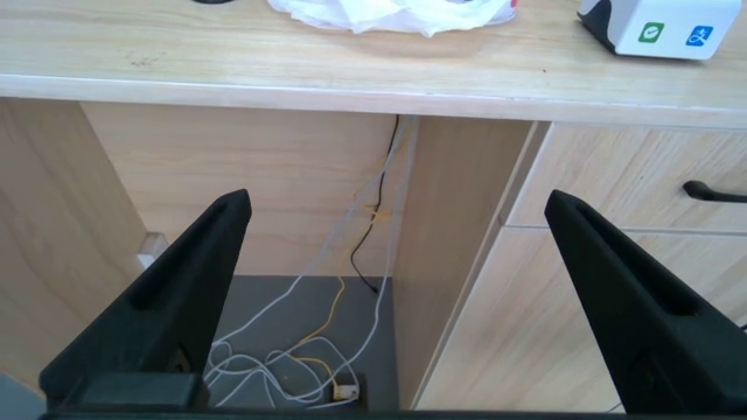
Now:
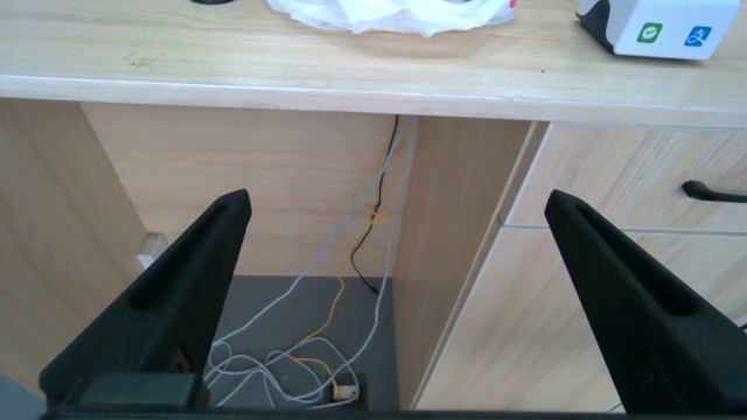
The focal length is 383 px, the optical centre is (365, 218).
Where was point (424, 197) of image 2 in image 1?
[424, 197]
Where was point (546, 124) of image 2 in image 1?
[548, 124]
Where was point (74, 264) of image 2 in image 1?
[73, 263]
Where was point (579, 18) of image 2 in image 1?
[580, 17]
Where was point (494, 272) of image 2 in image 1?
[495, 272]
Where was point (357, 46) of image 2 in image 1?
[359, 45]
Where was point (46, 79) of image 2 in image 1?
[46, 79]
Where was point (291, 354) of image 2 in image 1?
[291, 353]
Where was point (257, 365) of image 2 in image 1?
[257, 365]
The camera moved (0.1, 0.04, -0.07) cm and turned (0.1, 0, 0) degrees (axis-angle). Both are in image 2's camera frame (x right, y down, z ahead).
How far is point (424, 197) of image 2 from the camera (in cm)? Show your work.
Same point in image 1: (424, 197)
Lens distortion: small
Corrected for the turn = (424, 197) rotated by (-0.1, 0, 0) degrees = (424, 198)
Shift in y = 198 - 197 = 1 px, too small to triangulate
Estimated depth: about 72.0 cm
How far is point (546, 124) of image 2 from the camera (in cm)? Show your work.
Same point in image 1: (548, 124)
Lens distortion: small
Corrected for the turn = (548, 124) rotated by (-0.1, 0, 0) degrees = (548, 125)
Shift in x = 548 - 546 = 2 px, too small to triangulate
Estimated depth: about 31.4 cm
